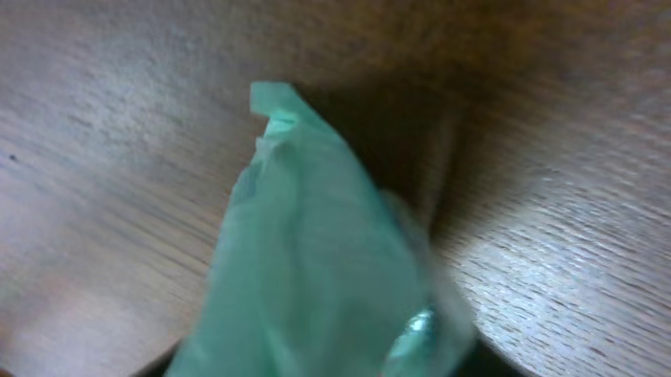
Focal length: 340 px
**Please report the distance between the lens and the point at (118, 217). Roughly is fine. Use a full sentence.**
From the viewpoint of this photo, the point at (118, 217) is 14 centimeters away.

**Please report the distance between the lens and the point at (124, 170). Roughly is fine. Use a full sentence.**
From the viewpoint of this photo, the point at (124, 170) is 12 centimeters away.

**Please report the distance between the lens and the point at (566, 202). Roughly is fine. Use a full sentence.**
From the viewpoint of this photo, the point at (566, 202) is 8 centimeters away.

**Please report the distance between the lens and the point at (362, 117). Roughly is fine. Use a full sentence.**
From the viewpoint of this photo, the point at (362, 117) is 8 centimeters away.

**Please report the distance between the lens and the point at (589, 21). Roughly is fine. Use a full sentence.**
From the viewpoint of this photo, the point at (589, 21) is 6 centimeters away.

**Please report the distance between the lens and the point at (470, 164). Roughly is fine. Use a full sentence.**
From the viewpoint of this photo, the point at (470, 164) is 8 centimeters away.

